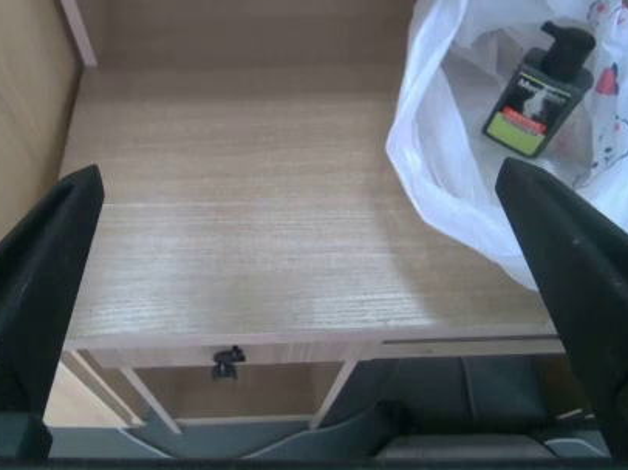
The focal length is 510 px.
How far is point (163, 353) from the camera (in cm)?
49.7
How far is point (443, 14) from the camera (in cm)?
48.7
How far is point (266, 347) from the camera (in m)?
0.468
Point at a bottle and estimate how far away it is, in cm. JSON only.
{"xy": [551, 82], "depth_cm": 45.9}
